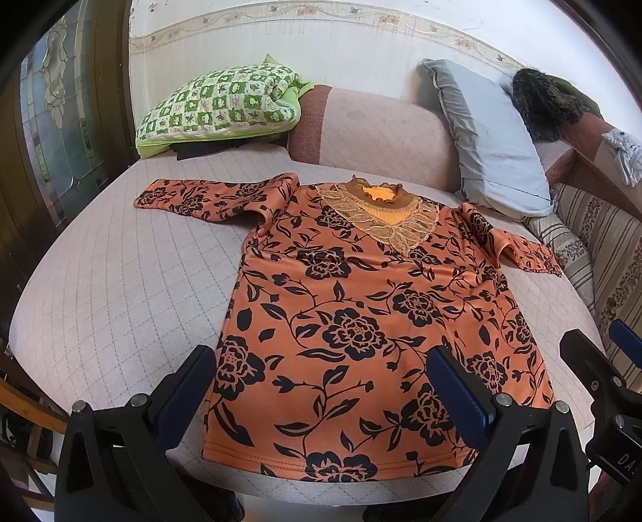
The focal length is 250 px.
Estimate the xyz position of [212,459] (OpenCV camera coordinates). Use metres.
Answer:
(-0.102, 0.173, 0.165)

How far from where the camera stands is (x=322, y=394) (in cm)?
22.6

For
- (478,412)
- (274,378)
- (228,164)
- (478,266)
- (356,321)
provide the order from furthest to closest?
(228,164)
(478,266)
(356,321)
(274,378)
(478,412)

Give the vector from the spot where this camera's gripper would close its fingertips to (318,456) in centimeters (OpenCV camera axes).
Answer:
(-0.2, 13.4, 5.3)

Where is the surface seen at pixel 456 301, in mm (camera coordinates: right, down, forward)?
(203, 40, 328)

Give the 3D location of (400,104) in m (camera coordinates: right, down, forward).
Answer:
(0.242, -0.520, 0.589)

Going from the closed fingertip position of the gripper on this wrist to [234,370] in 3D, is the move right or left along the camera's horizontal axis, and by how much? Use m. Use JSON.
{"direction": "left", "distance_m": 0.089}

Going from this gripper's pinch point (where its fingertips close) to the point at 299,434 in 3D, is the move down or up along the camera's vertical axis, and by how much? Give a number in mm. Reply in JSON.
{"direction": "down", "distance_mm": 115}

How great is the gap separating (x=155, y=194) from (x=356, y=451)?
595mm

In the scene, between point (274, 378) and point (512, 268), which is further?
point (512, 268)

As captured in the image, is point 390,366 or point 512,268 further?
point 512,268

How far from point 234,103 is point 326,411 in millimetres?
653

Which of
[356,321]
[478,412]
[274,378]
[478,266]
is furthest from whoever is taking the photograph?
[478,266]

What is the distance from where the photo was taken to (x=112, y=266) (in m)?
0.302

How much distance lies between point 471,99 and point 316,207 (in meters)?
0.578

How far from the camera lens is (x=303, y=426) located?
20.2 centimetres

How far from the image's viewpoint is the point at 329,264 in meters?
0.353

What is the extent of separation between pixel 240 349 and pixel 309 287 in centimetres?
12.1

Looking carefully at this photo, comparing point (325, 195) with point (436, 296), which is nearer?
point (436, 296)

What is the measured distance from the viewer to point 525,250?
1.466ft

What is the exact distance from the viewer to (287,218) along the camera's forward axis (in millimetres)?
418

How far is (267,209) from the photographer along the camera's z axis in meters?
0.351

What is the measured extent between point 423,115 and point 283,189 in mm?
526

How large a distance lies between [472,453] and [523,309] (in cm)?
29.4

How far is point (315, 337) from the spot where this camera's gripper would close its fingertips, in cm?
14.4

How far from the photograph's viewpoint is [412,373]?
246 mm

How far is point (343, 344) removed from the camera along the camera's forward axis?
0.268 m
